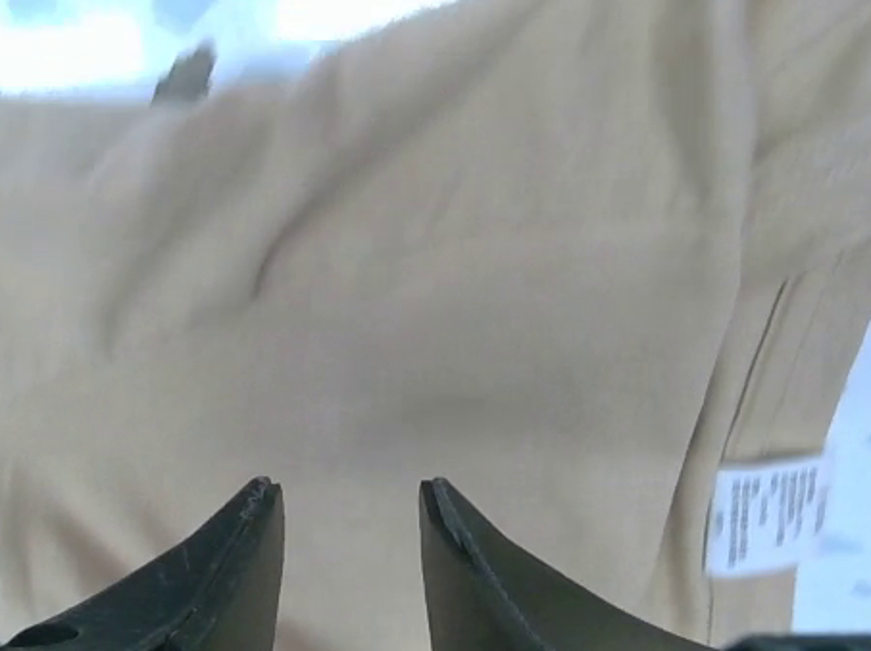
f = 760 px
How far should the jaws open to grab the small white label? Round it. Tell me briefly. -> Probably around 1 inch.
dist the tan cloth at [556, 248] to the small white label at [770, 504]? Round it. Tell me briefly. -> Roughly 3 inches.
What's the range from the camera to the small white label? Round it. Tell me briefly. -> Roughly 8 inches from the viewpoint.
